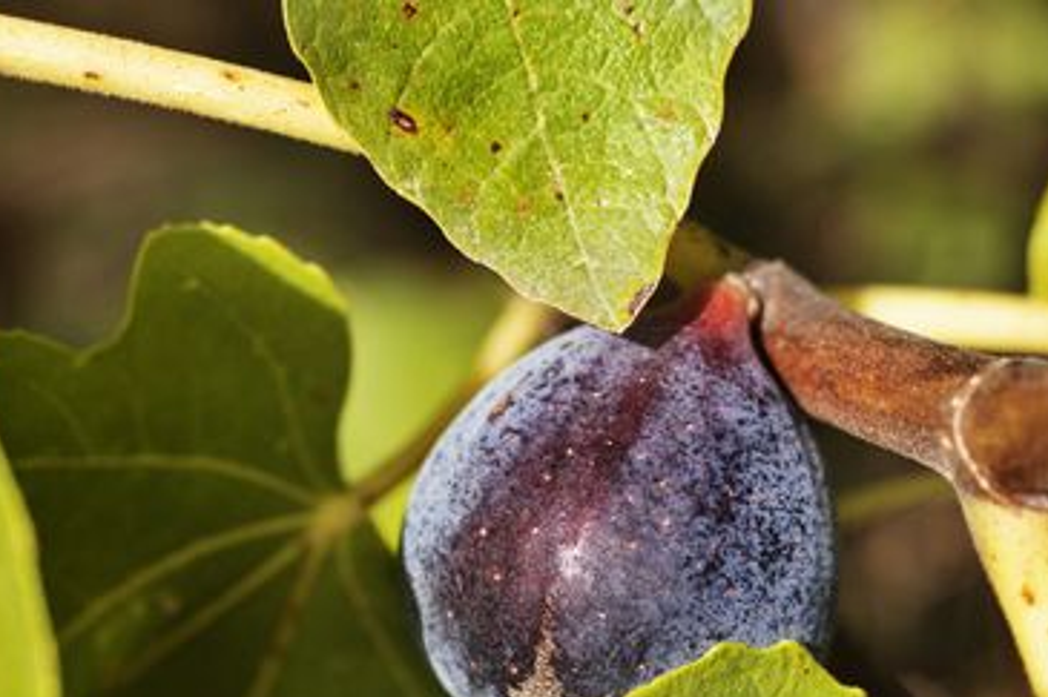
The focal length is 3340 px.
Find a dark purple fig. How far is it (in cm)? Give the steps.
Position in the image: (618, 523)
Endpoints: (434, 666), (779, 391)
Span in the image = sqrt((779 - 434)^2 + (666 - 391)^2) = 441 px
Actual span ≈ 4.4 cm
Distance = focal length * actual span / span in the image = 3340 * 4.4 / 441 = 33.3 cm
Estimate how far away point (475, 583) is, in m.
0.338
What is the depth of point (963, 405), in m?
0.315
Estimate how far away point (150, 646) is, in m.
0.396
